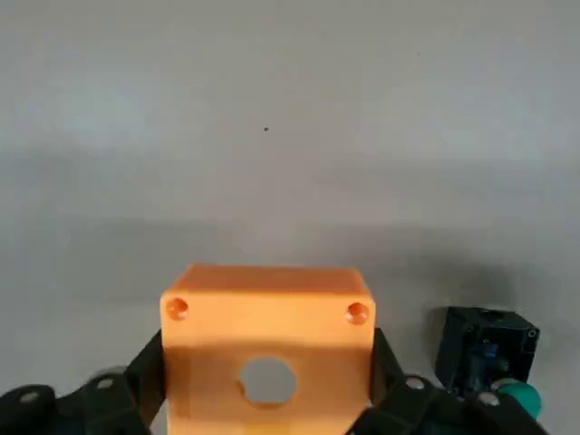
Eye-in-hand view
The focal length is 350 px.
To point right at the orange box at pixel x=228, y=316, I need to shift thirteen millimetres left and twenty-one millimetres up.
